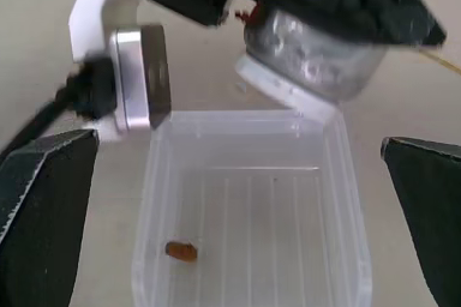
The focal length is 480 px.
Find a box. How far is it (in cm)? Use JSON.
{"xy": [253, 188], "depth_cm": 26.7}
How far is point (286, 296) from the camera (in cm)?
22.7
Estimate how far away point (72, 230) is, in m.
0.09
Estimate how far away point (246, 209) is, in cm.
26.0
